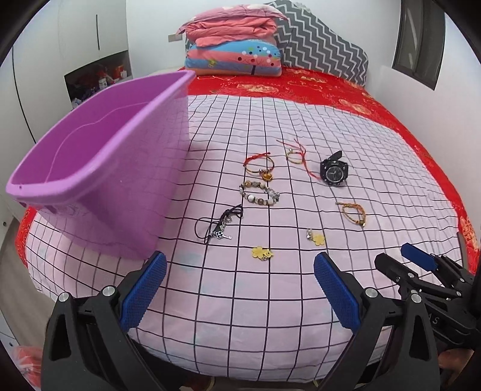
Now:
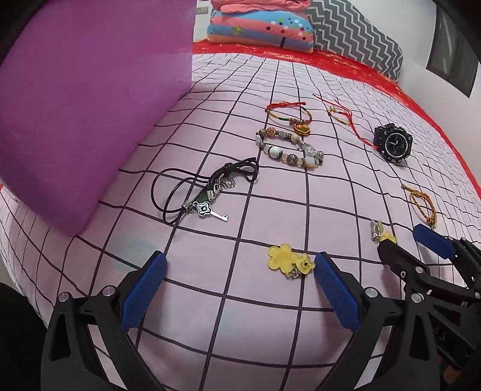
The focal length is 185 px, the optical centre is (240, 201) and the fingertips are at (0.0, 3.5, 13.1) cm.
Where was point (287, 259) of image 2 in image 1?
[260, 252]
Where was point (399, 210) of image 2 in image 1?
[330, 219]
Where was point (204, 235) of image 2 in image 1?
[222, 246]
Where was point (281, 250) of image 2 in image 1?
[257, 249]
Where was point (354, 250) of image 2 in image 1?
[296, 245]
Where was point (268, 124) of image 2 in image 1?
[246, 176]
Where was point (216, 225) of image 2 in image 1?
[226, 241]
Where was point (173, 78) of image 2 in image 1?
[177, 142]
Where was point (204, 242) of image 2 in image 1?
[222, 249]
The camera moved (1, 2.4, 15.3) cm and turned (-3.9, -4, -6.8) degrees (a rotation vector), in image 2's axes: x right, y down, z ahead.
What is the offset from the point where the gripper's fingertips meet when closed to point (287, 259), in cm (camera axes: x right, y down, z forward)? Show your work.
Match in image 1: (260, 252)
Lens distortion: small
With the camera's turn undone = (260, 252) rotated by (3.9, 4, 6.8) degrees = (267, 242)
Disparity in x = 267 − 287 = -20 px
Pixels from centre = 267 − 240 = 27 px
Depth = (focal length × move right − pixels from centre × move ahead) / disparity = (185 × 1 − 27 × 15.3) / (-20) = (185 − 413.1) / (-20) = -228.1 / (-20) = 11.4 cm
Right of the camera ≈ 3.0 cm
Down from the camera ≈ 3.9 cm
Offset = (right, down, depth) − fingertips = (3.0, 3.9, 11.4) − (0.0, 3.5, 13.1) = (3.0, 0.4, -1.7) cm
Would the fingertips close on that exact spot? maybe
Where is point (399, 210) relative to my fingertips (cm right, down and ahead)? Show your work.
Match in image 1: (330, 219)
Lens distortion: too large to triangulate
Depth by eye ≈ 14.4 cm
Right of the camera ≈ 17.0 cm
Down from the camera ≈ 1.0 cm
Offset = (right, down, depth) − fingertips = (17.0, 1.0, 14.4) − (0.0, 3.5, 13.1) = (17.0, -2.5, 1.3) cm
Would the fingertips close on that exact spot? no
